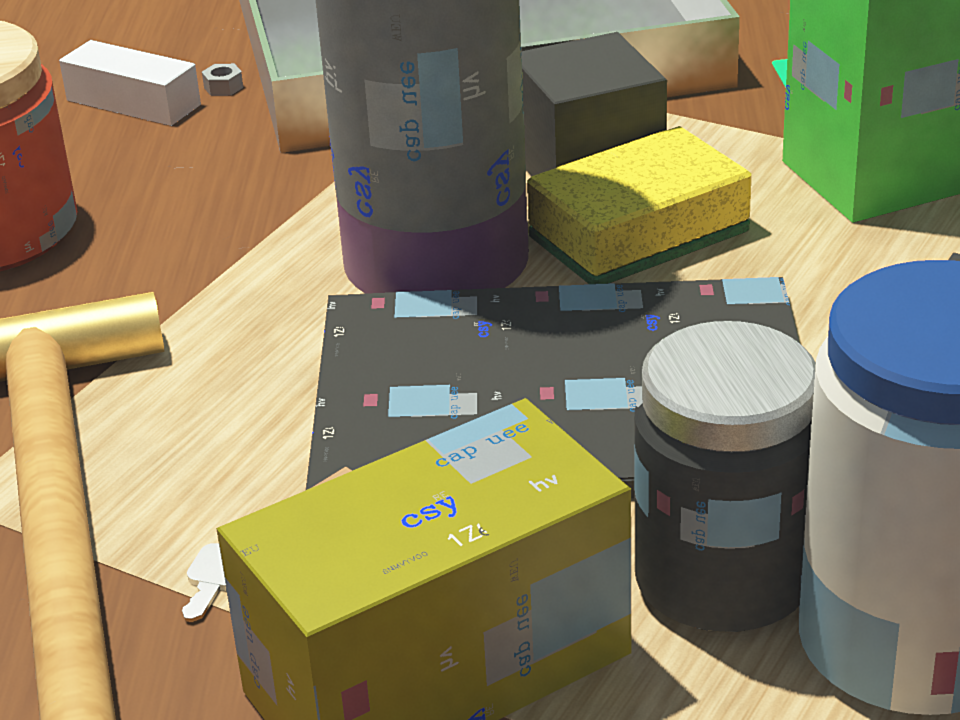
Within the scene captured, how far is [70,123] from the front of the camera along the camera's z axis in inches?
40.58

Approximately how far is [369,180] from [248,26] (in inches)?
11.77

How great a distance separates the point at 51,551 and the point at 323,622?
157 millimetres

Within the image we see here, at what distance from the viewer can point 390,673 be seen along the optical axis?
610 mm

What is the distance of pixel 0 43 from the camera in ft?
2.924

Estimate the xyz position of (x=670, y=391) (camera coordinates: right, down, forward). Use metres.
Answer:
(0.064, 0.011, 0.638)

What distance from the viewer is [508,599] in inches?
24.60

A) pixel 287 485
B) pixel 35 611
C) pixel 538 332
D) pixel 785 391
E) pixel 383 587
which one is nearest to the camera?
pixel 383 587

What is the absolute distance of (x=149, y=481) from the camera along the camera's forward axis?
77.0 cm

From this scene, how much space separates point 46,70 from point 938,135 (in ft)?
1.392

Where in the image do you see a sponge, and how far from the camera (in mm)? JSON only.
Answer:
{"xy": [638, 205], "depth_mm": 866}

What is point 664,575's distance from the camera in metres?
0.673

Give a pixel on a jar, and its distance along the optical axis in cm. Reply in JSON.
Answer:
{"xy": [722, 475], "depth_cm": 63.5}

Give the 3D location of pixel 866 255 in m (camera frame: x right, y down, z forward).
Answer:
(0.179, -0.048, 0.884)

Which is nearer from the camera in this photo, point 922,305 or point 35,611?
point 922,305

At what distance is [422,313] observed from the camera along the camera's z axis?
84.3 cm

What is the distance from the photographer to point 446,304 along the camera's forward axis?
0.848m

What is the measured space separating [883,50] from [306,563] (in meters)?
0.401

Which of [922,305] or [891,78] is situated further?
[891,78]
